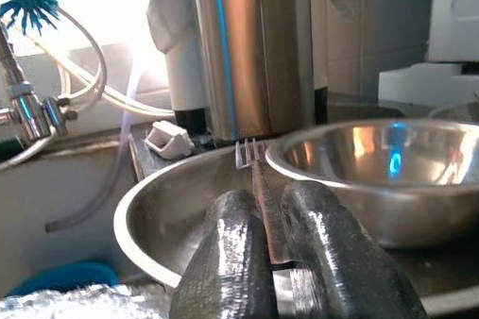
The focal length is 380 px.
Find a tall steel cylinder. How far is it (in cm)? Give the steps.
Location: (255, 19)
Endpoints: (204, 59), (312, 56)
Size in the image = √((312 - 204)² + (59 - 56)²) = 108 px
Actual size ≈ 10.1 cm
Distance from the camera = focal length × actual size / size in the image = 380 × 10.1 / 108 = 35.5 cm
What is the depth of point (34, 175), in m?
0.508
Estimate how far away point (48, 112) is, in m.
0.358
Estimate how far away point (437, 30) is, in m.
0.458
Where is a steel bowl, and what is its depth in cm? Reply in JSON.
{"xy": [450, 175], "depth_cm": 18.7}
